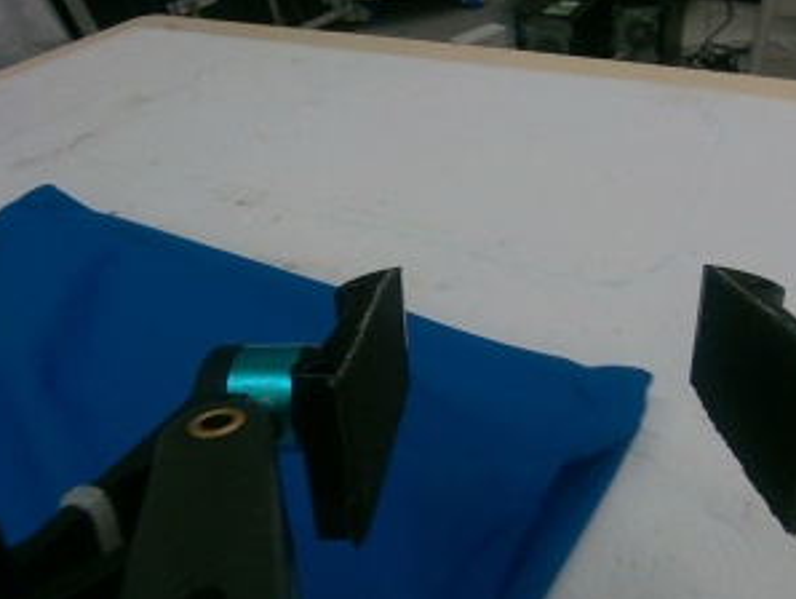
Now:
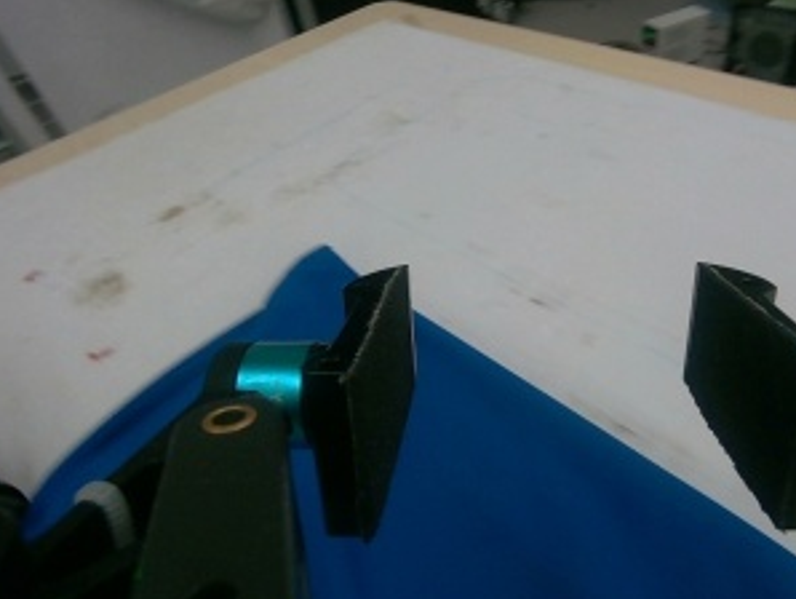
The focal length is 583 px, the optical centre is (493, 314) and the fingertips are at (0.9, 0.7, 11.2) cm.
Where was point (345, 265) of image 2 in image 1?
[70, 199]
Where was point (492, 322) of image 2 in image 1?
[201, 220]
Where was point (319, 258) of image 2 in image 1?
[39, 194]
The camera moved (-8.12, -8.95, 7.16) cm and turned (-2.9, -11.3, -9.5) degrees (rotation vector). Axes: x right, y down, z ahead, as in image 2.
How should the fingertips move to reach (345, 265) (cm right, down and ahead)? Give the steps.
In image 1: (70, 199)
Lens distortion: small
Corrected for the turn = (70, 199) rotated by (2.9, 11.3, 9.5) degrees = (244, 129)
Shift in y = 129 − 265 = -136 px
Pixels from centre = 129 − 314 = -185 px
Depth = (focal length × move down − pixels from centre × move ahead) / shift = (583 × (-8.95) − (-185) × 7.16) / (-136) = (-5217.85 − (-1324.6)) / (-136) = -3893.25 / (-136) = 28.6 cm
Right of the camera = (x − centre x) × depth / focal length = (345 − 493) × 28.6 / 583 = -7.3 cm
Down from the camera = (y − centre y) × depth / focal length = (265 − 314) × 28.6 / 583 = -2.4 cm
From the fingertips = (right, down, depth) − fingertips = (-7.3, -2.4, 28.6) − (0.9, 0.7, 11.2) = (-8.2, -3.1, 17.4) cm
Between the fingers? no
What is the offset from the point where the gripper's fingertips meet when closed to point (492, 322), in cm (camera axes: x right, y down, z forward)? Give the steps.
In image 1: (201, 220)
Lens distortion: small
Corrected for the turn = (201, 220) rotated by (2.9, 11.3, 9.5) degrees = (351, 162)
Shift in y = 162 − 322 = -160 px
Pixels from centre = 162 − 314 = -152 px
Depth = (focal length × move down − pixels from centre × move ahead) / shift = (583 × (-8.95) − (-152) × 7.16) / (-160) = (-5217.85 − (-1088.32)) / (-160) = -4129.53 / (-160) = 25.8 cm
Right of the camera = (x − centre x) × depth / focal length = (492 − 493) × 25.8 / 583 = 0.0 cm
Down from the camera = (y − centre y) × depth / focal length = (322 − 314) × 25.8 / 583 = 0.4 cm
From the fingertips = (right, down, depth) − fingertips = (0.0, 0.4, 25.8) − (0.9, 0.7, 11.2) = (-0.9, -0.3, 14.6) cm
Between the fingers? no
